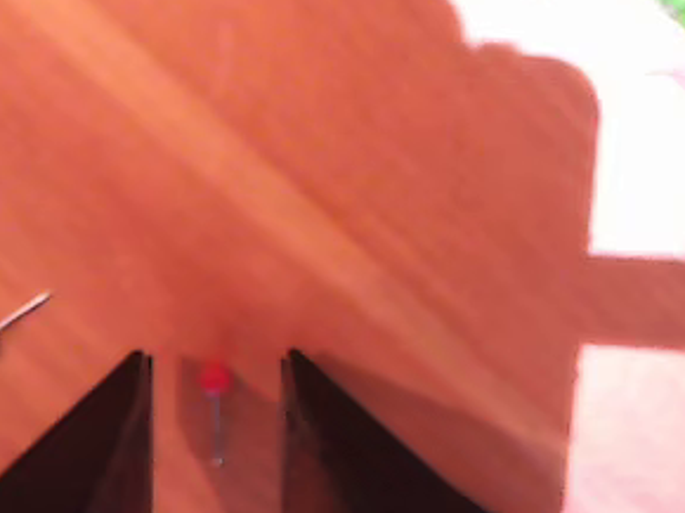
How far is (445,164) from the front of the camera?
0.128 metres

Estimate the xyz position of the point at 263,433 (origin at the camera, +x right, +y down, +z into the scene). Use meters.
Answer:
(-0.010, 0.023, 0.141)

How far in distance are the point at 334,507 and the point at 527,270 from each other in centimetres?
4.5

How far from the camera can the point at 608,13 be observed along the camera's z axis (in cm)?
12.2

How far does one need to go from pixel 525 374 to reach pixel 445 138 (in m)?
0.032

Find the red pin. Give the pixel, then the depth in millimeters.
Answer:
(213, 379), 138 millimeters

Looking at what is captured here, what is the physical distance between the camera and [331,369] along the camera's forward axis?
0.138 m

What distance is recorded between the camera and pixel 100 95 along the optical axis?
12.5cm

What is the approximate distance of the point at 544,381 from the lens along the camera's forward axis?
0.453ft

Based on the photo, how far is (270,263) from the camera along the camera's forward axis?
5.23 inches

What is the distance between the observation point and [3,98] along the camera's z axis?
0.125 m

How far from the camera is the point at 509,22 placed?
4.82 inches

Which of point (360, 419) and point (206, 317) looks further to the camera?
point (206, 317)

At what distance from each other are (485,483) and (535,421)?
1.1cm

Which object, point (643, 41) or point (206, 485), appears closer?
point (643, 41)

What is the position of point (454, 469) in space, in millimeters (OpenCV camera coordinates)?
(14, 27, 143)
